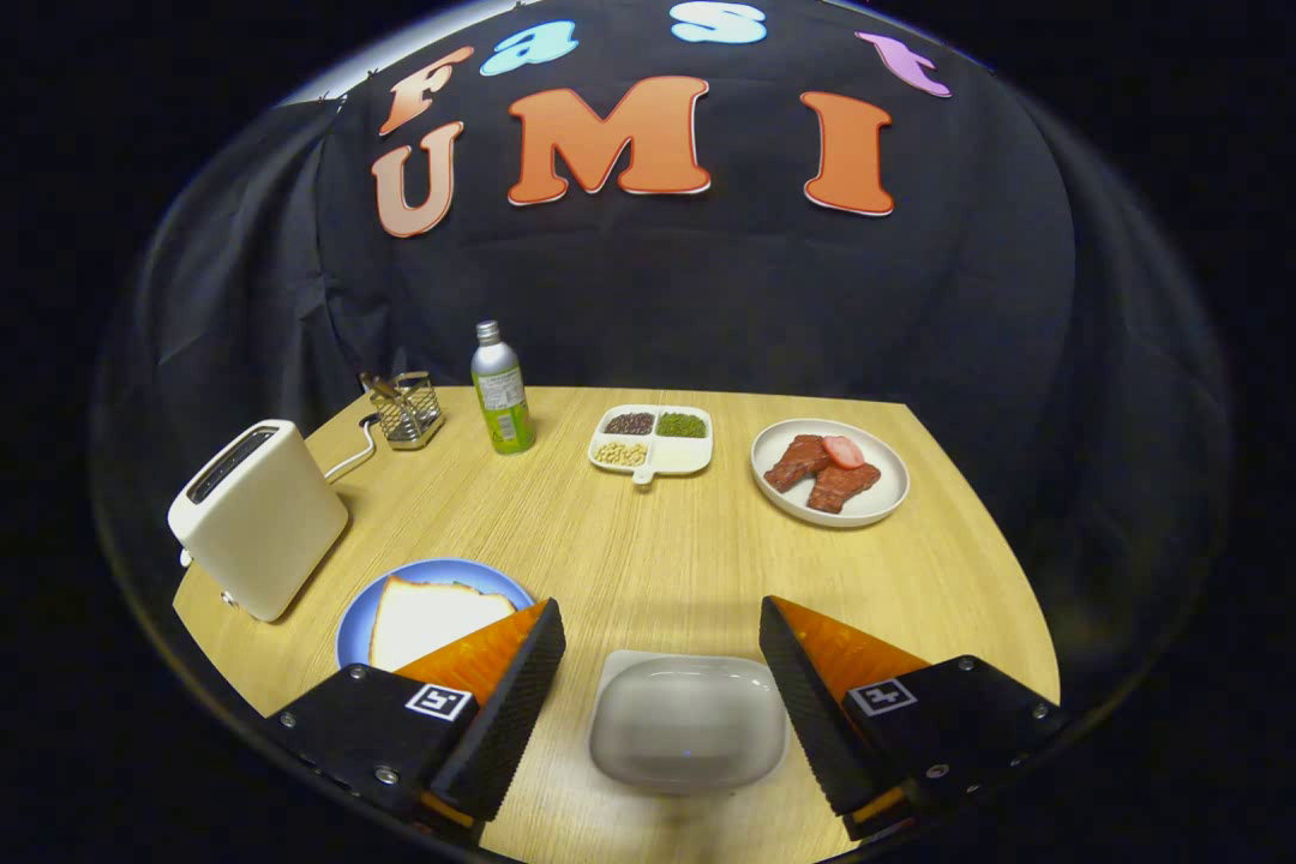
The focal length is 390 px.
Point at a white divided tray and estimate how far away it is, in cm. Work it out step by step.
Pixel: (676, 454)
Opposite edges: (588, 444), (712, 444)
Size in pixels = 712 - 588 = 124 px
Physical size ≈ 16.2 cm
Distance from the camera = focal length · physical size / size in pixels = 390 · 16.2 / 124 = 51.0 cm
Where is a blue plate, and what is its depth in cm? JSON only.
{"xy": [441, 571], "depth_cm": 30.7}
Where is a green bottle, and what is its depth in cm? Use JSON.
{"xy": [493, 364], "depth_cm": 44.0}
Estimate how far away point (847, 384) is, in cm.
68.8
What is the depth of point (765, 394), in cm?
73.1
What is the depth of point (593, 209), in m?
0.55
